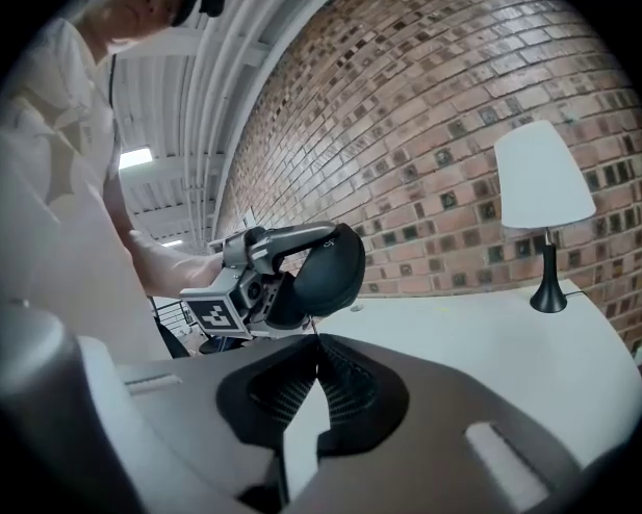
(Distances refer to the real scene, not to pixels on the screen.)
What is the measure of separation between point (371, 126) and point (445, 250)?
48.6 centimetres

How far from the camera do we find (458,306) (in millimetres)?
347

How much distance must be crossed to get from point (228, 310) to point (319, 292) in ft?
0.283

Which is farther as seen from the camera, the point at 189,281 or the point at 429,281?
the point at 429,281

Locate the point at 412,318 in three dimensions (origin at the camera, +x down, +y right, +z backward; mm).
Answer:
(177, 262, -399)

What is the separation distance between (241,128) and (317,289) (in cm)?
186.0

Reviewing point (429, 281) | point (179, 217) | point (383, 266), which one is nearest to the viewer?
point (429, 281)

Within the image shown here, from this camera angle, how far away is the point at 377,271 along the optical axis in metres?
0.605

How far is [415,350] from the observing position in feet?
0.926

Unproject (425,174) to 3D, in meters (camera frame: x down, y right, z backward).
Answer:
(-0.247, 0.312, -0.390)

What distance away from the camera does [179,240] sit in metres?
3.430

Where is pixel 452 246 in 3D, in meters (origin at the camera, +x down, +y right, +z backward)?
(-0.032, 0.386, -0.387)

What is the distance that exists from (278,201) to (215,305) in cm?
99.7

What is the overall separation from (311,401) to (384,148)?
0.717m

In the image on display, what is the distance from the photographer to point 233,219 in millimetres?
1951

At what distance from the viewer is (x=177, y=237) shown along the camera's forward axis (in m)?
3.338

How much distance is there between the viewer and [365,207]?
0.572 metres

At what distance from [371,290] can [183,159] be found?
2.917 metres

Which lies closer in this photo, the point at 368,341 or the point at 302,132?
the point at 368,341

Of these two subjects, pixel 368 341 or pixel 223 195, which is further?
pixel 223 195

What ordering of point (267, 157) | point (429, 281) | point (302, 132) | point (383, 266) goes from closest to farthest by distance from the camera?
point (429, 281)
point (383, 266)
point (302, 132)
point (267, 157)

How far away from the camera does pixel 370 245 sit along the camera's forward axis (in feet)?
1.961

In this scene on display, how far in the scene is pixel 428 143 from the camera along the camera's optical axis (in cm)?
35.0
